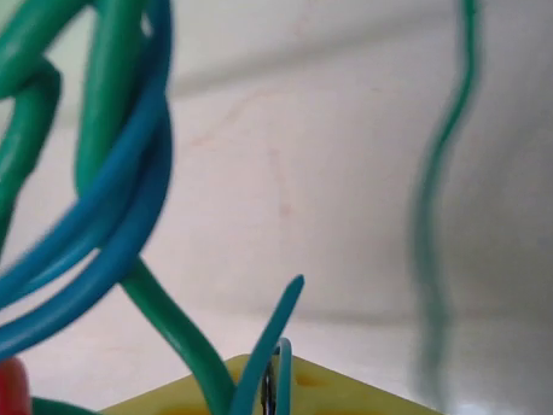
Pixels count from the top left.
Q: what depth is the spot at 493,293 at
[inches]
A: approximately 4.2 inches
Q: Which object lies further away from the lens, the spot at 322,48 or the spot at 47,186?
A: the spot at 47,186
Q: Nearer to camera: the spot at 256,104, or the spot at 411,50?
A: the spot at 411,50
Q: The spot at 543,136 is how far from the camera? [inches]
A: approximately 3.9 inches
Q: Give me the depth of the spot at 374,10. [inches]
A: approximately 4.7 inches
